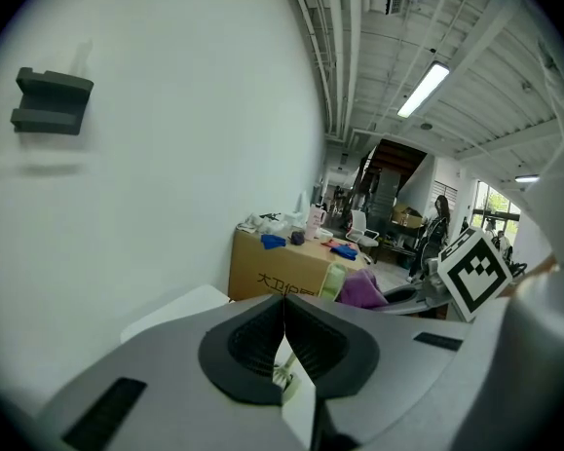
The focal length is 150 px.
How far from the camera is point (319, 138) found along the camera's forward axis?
2311 mm

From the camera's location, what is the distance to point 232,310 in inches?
3.18

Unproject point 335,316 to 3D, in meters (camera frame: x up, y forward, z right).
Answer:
(-0.051, 0.073, 0.030)

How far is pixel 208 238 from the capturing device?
662 millimetres

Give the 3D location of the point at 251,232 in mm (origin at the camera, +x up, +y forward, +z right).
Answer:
(-41, 866, -180)

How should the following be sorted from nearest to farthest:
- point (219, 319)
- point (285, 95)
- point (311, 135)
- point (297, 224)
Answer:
point (219, 319) → point (285, 95) → point (297, 224) → point (311, 135)

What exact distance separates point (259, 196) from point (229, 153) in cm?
43.6

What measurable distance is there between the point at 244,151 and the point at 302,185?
1.488 m

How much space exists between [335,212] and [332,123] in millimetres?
2167

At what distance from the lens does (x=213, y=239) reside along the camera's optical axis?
0.696 metres

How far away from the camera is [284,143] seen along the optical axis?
116.4cm

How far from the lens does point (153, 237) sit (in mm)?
390

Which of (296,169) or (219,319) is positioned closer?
(219,319)

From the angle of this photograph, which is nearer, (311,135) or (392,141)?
(311,135)

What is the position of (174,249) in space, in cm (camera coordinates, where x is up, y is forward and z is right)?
(-9.3, 48.7, -40.7)

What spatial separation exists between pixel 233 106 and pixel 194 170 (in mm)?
345

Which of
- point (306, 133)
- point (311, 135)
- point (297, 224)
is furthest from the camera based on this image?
point (311, 135)

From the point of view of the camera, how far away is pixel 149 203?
0.353 m

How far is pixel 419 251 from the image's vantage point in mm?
2083

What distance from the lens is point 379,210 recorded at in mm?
2688

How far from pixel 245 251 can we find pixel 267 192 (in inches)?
20.20

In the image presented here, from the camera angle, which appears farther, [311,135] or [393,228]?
[393,228]

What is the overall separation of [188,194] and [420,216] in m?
3.382
